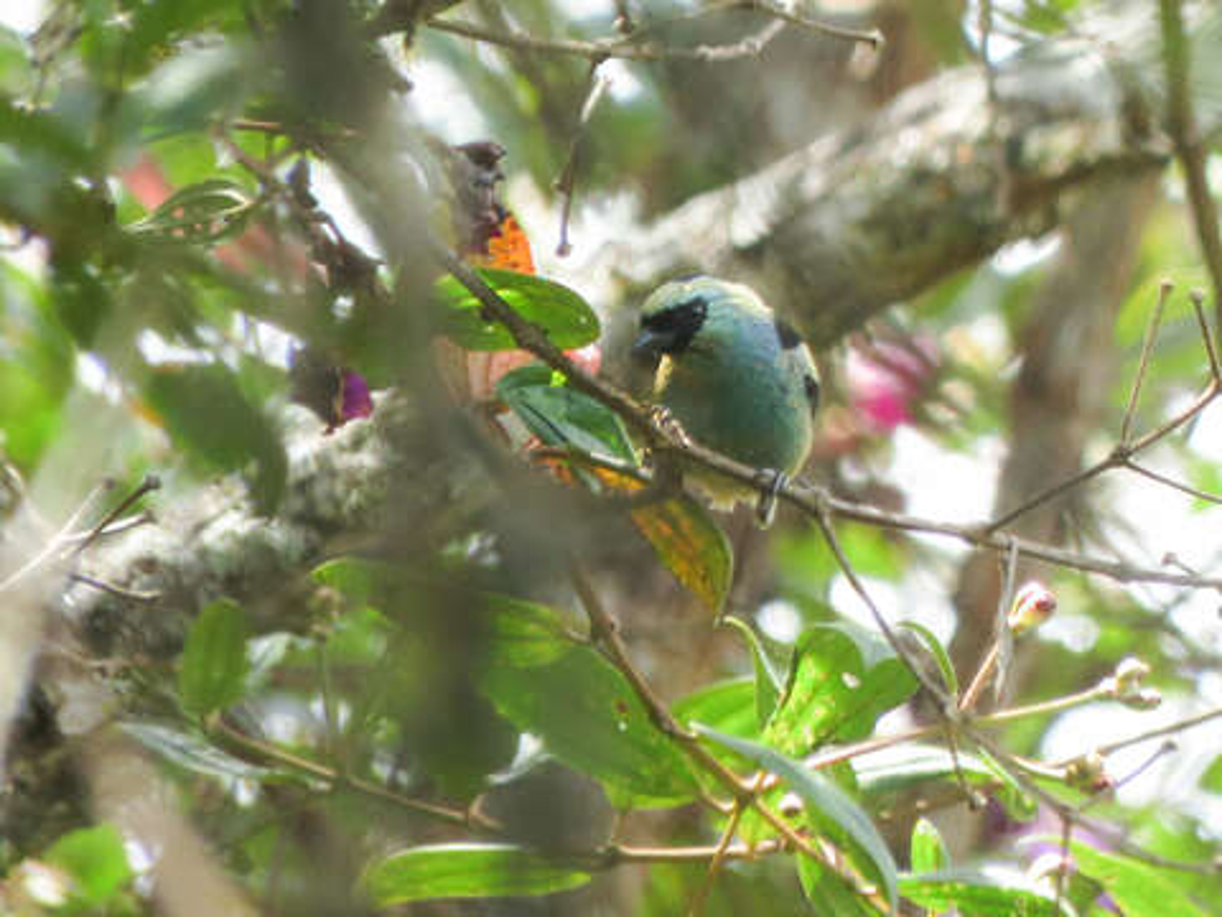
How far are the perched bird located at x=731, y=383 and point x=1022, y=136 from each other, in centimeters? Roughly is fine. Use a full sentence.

The direct distance between the perched bird located at x=731, y=383 and point x=1022, y=136 works out to 21cm.

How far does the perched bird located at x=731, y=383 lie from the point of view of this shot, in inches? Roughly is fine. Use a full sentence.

In camera coordinates, the perched bird located at x=731, y=383 has a depth of 29in.

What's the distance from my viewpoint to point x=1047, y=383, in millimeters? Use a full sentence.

Point x=1047, y=383 sits 909mm from the camera.

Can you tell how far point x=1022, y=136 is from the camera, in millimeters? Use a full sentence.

The range from the camera to point x=1022, y=136 is 857mm.

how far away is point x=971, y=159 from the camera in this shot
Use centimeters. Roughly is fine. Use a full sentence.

The distance from the camera to point x=971, y=159 is 85cm.

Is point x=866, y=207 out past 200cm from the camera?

No.

